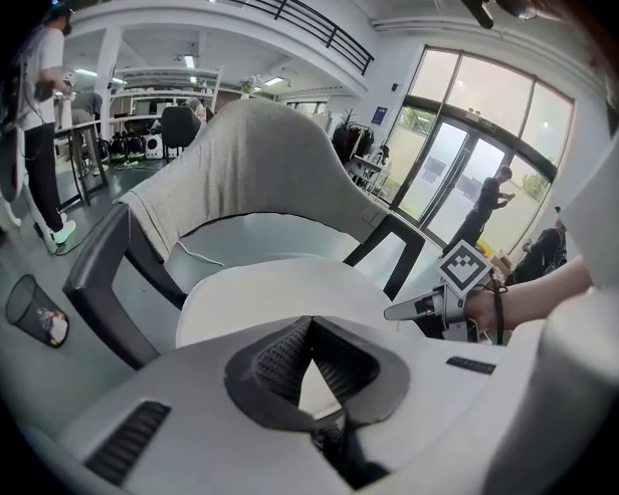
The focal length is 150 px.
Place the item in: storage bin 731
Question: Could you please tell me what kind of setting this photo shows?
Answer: It shows a spacious indoor workspace with a smooth floor and large glass doors.

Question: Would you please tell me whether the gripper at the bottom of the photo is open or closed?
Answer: The gripper looks partly open, with a gap between its fingers.

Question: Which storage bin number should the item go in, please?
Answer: Storage bin 731

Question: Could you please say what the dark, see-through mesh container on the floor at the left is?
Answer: It is a wastebasket with some rubbish inside.

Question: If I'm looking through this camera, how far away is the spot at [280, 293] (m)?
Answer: 0.30

